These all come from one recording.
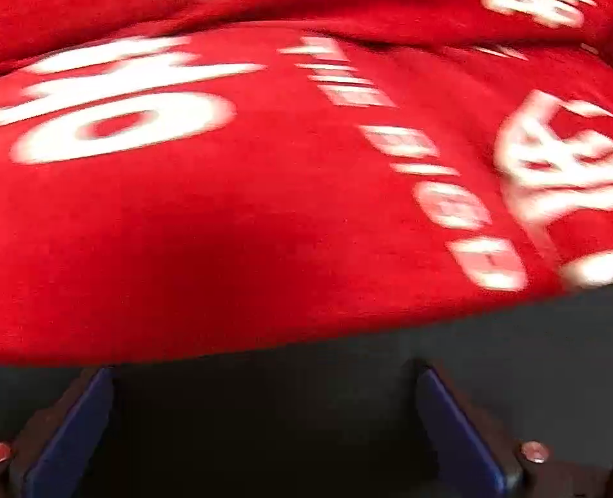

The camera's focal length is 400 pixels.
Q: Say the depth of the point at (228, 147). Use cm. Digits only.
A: 20.4
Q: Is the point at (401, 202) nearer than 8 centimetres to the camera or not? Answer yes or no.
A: no
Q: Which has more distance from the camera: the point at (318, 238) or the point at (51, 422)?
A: point at (318, 238)
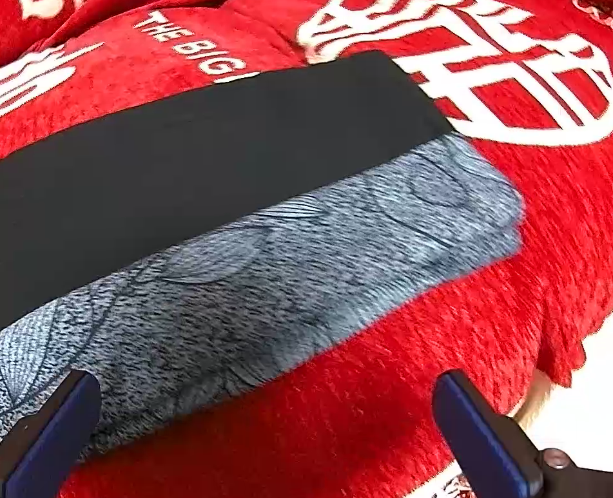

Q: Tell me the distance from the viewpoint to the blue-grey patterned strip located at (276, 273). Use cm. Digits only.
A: 14.5
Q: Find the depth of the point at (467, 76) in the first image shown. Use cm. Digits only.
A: 33.0
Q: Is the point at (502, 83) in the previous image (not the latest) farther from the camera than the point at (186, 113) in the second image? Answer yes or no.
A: yes
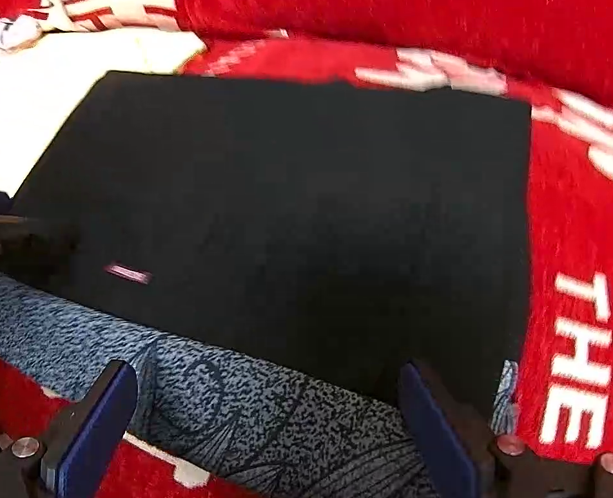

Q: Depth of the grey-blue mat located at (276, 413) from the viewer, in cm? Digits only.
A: 12.0
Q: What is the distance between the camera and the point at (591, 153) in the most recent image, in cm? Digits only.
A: 29.5
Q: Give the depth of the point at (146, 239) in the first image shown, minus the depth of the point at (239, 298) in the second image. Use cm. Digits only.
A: 2.1
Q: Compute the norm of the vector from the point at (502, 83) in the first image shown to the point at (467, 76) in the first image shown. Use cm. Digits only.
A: 3.6
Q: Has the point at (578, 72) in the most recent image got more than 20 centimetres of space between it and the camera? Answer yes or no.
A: yes
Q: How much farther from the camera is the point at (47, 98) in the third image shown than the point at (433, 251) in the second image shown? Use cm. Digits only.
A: 24.2
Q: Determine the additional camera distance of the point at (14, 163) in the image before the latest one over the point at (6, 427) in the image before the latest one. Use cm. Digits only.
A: 6.2
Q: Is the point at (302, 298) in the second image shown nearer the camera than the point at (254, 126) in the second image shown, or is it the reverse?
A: point at (302, 298) in the second image shown
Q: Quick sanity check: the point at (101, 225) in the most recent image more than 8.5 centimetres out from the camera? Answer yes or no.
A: yes
